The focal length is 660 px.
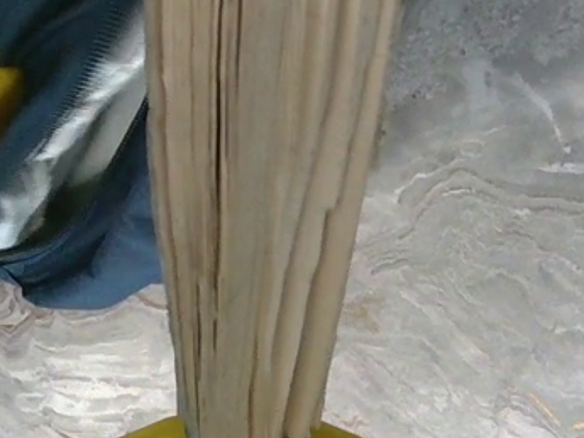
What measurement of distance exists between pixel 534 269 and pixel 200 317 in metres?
0.19

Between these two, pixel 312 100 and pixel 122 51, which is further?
pixel 122 51

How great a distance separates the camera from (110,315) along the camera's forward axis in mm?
363

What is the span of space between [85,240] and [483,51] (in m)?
0.17

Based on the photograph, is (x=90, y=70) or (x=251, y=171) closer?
(x=251, y=171)

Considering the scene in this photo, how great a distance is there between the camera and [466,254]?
24.5 cm

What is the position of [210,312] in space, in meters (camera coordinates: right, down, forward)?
(-0.008, 0.009, 0.063)

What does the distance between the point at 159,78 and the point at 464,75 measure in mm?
191

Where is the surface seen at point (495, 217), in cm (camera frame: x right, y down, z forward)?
(6.9, -0.1, 23.6)

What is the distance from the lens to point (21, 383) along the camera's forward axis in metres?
0.43

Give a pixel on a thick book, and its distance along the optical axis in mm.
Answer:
(269, 132), 60 mm

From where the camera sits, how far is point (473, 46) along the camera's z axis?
0.756 feet

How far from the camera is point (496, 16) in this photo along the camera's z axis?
225 mm

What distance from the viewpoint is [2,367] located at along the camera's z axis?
0.44 m

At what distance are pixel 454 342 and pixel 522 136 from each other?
3.12 inches

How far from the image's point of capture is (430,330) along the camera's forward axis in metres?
0.26

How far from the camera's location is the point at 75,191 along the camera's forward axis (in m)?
0.26
